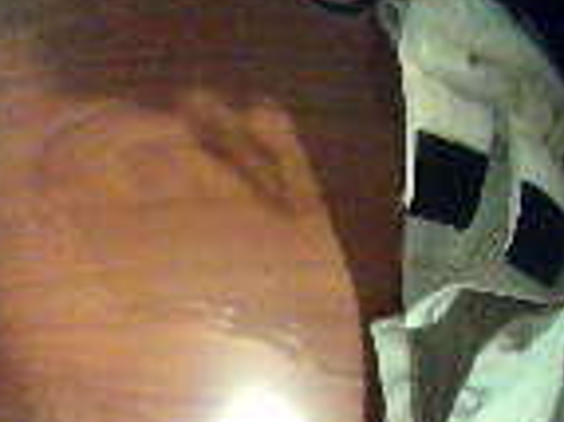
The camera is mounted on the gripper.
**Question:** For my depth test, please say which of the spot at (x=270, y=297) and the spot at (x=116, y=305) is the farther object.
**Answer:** the spot at (x=270, y=297)

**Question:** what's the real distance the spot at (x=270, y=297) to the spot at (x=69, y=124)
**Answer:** 10.9 centimetres

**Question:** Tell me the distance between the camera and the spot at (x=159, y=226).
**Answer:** 11.3 centimetres

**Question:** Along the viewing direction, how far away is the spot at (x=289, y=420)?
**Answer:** 12.7 centimetres

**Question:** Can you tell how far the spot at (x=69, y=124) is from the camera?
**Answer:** 10.5 centimetres

